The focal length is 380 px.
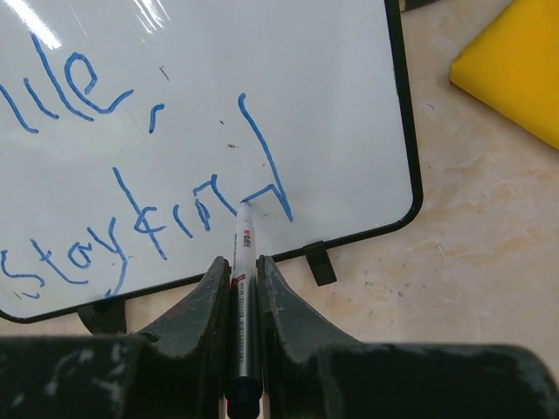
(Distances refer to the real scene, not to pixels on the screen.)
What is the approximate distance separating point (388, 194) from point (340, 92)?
0.066 metres

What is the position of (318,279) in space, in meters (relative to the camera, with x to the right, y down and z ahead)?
(0.024, 0.045, 0.243)

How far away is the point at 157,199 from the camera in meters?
0.213

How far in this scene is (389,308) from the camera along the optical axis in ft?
0.809

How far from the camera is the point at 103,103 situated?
18.3cm

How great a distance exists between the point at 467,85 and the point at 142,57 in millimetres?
222

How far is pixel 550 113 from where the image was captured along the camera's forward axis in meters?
0.243

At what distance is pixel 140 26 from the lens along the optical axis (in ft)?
0.542

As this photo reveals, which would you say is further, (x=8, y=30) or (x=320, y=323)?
(x=8, y=30)

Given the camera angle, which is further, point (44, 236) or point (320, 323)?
point (44, 236)

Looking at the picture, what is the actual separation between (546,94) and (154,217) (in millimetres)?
255

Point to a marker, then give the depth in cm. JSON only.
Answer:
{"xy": [244, 236], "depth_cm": 16.3}

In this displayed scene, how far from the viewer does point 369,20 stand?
0.168 m

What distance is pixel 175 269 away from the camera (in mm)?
241

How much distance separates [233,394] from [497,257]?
0.725ft

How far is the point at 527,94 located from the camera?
0.820ft

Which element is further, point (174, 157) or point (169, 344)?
point (174, 157)

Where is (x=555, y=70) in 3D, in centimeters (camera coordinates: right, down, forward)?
(17.2, -8.7, 24.5)
